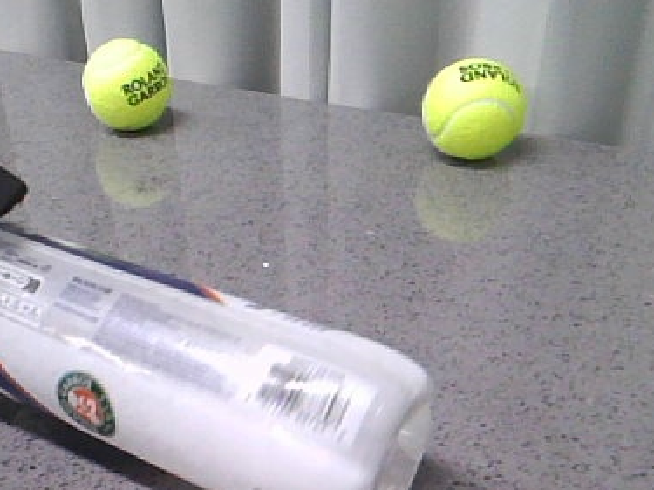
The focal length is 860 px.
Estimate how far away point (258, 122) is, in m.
0.694
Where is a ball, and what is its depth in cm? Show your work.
Location: (475, 102)
Edge pixels: (439, 73), (508, 142)
Span in pixels = sqrt((508 - 439)^2 + (142 - 73)^2) = 98 px
Actual span: about 6.6 cm
Depth = focal length * actual span / span in pixels = 860 * 6.6 / 98 = 57.9 cm
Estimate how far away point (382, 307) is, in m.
0.457
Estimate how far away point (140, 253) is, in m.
0.519
